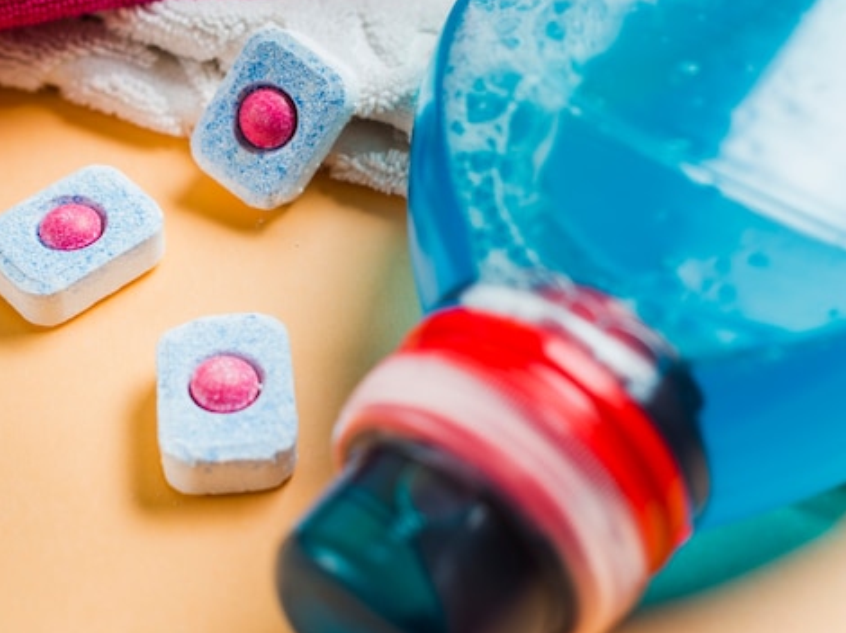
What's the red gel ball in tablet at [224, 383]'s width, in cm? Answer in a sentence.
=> The width across the red gel ball in tablet at [224, 383] works out to 1.4 cm.
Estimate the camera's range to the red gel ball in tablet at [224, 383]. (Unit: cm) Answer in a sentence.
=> The red gel ball in tablet at [224, 383] is at a depth of 38.7 cm.
